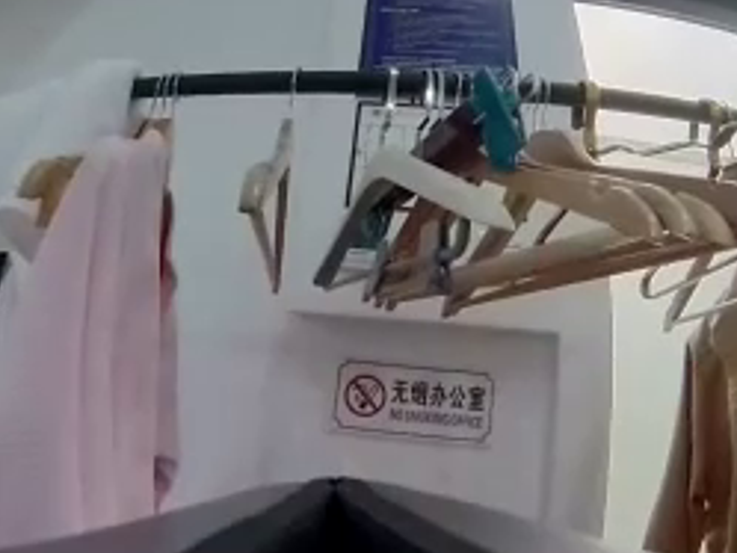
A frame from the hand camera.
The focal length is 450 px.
1. Whats the length of the small sign
[1] 6 inches
[2] 4 inches
[3] 10 inches
[3]
2. Estimate the small sign's real width, not how big it looks in the image.
[1] 4 inches
[2] 2 inches
[1]
3. How far do you reckon the small sign at pixel column 412, row 388 is from the rail at pixel column 267, row 87?
[1] 10 inches
[2] 19 inches
[2]
4. The rail or the small sign, farther from camera?
[1] the small sign
[2] the rail
[1]
